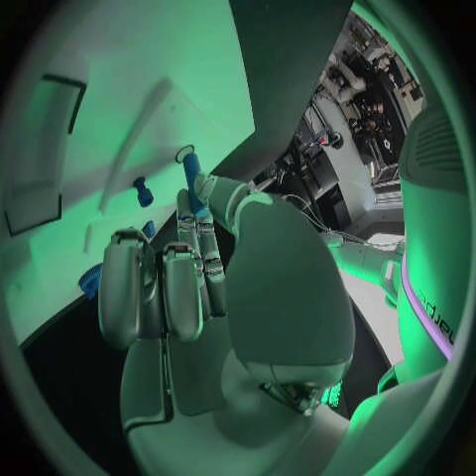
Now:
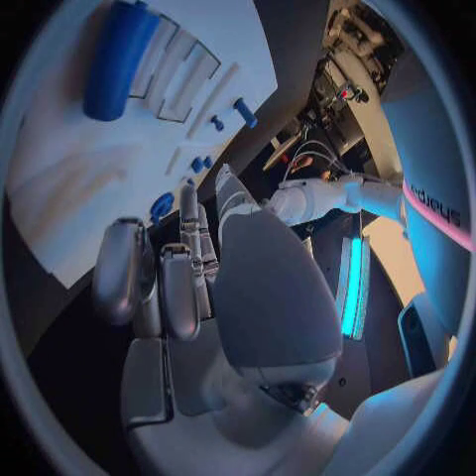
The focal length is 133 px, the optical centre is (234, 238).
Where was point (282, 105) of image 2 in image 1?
[259, 151]
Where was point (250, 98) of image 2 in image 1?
[209, 142]
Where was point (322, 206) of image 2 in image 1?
hidden
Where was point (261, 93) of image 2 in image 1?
[229, 135]
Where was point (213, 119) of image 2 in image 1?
[135, 182]
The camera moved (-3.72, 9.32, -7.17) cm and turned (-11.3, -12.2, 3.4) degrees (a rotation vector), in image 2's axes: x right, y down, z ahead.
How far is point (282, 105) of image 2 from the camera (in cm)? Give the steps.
Match in image 1: (259, 151)
Lens distortion: too large to triangulate
Depth: about 32.2 cm
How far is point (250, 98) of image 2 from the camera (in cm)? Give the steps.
Match in image 1: (209, 142)
Lens distortion: too large to triangulate
Depth: about 19.7 cm
